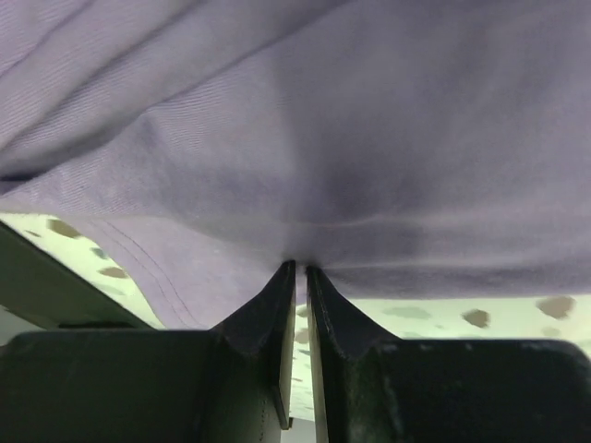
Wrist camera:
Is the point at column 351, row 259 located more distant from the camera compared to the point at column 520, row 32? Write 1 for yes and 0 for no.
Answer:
1
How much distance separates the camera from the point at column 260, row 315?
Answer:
9.1cm
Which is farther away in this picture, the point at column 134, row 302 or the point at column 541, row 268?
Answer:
the point at column 134, row 302
